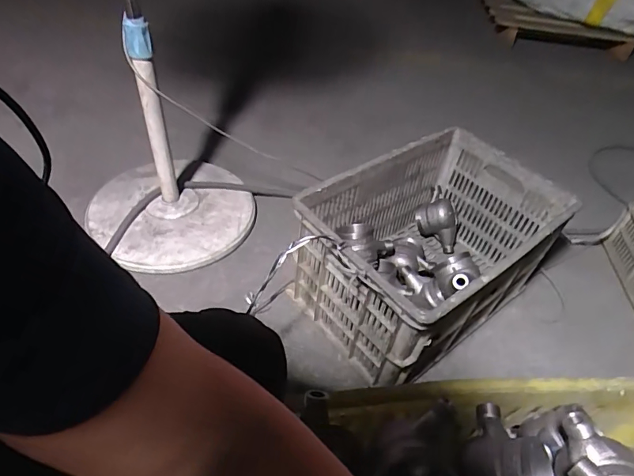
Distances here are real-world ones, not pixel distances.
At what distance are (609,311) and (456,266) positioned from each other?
45.5 centimetres

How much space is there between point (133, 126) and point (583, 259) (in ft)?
4.109

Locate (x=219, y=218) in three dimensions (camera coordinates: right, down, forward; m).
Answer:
(-0.227, -0.045, 1.022)

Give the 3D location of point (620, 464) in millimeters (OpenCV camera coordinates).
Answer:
(278, 208, 404)

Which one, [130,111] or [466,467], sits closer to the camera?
[466,467]

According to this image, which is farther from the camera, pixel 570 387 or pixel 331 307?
pixel 331 307

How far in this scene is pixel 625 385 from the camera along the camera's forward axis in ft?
1.667

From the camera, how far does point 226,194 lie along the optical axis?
1.069m

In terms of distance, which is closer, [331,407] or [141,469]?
[141,469]

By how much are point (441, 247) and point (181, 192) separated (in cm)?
63.2

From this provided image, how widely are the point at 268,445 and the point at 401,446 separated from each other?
203mm

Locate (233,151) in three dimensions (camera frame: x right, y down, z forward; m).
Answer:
(-0.214, -0.222, 1.128)

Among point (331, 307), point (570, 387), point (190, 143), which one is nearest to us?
point (570, 387)

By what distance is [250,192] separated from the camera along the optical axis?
1.096 m

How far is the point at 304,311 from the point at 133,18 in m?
0.605

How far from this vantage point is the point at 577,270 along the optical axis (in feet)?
3.455

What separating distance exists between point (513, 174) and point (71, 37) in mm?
1109

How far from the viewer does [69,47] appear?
1146 millimetres

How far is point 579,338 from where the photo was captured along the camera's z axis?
3.052 ft

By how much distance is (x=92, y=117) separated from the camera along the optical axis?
4.278 ft

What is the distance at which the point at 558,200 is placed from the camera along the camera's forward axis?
2.734ft

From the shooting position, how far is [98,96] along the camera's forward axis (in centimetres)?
123.6

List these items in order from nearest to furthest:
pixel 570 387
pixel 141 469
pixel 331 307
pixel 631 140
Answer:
1. pixel 141 469
2. pixel 570 387
3. pixel 331 307
4. pixel 631 140
